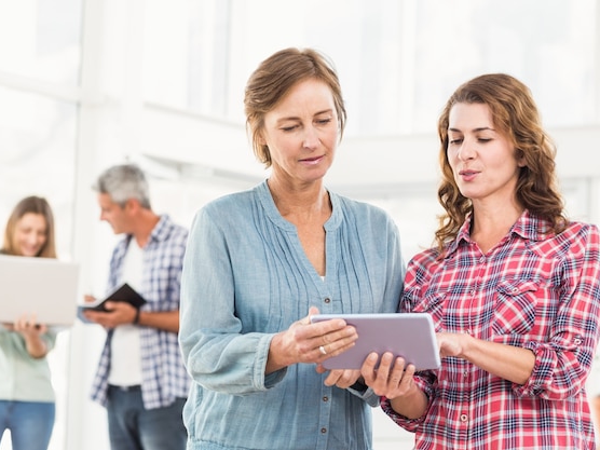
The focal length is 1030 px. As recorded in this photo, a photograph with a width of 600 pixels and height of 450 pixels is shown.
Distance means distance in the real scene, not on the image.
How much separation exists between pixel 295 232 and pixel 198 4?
16.4 ft

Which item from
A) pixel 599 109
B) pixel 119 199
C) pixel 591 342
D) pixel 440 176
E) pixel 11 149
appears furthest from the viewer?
pixel 599 109

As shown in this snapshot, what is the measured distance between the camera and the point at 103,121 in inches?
245

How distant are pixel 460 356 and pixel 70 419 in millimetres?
4519

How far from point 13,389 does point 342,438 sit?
2742 millimetres

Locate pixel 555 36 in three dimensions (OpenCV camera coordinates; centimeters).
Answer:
(182, -135, 735)

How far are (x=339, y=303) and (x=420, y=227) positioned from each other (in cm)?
535

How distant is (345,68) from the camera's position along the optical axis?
7.97m

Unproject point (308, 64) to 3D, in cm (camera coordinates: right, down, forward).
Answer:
(2, -36, 229)

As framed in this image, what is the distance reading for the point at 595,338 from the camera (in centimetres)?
210

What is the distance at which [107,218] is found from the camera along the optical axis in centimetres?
465

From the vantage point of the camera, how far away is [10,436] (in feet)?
15.3

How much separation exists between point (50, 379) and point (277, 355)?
2.95 metres

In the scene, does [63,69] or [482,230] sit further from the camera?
[63,69]

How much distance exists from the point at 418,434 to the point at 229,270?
0.55m

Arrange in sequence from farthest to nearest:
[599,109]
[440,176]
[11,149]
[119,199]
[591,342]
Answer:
[599,109] > [11,149] > [119,199] > [440,176] > [591,342]

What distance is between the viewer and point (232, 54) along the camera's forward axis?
24.2 feet

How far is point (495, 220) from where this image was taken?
229cm

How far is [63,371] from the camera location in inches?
243

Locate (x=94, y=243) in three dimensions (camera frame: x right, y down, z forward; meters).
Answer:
(-1.24, 0.11, 6.21)

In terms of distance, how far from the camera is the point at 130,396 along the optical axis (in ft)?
14.2

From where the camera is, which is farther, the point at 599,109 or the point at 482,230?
the point at 599,109

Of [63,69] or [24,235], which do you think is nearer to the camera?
[24,235]
